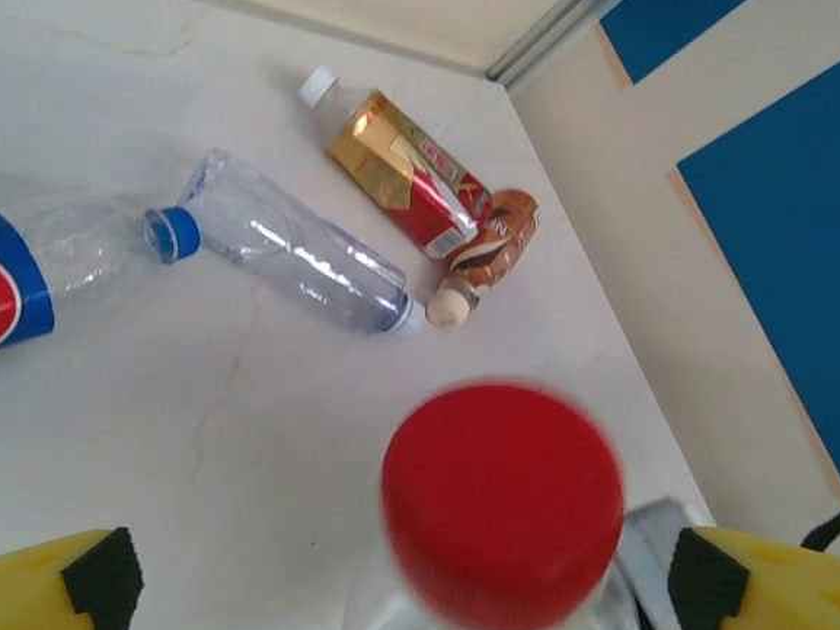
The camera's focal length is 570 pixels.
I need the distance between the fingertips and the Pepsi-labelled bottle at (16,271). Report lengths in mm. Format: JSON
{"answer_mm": 230}
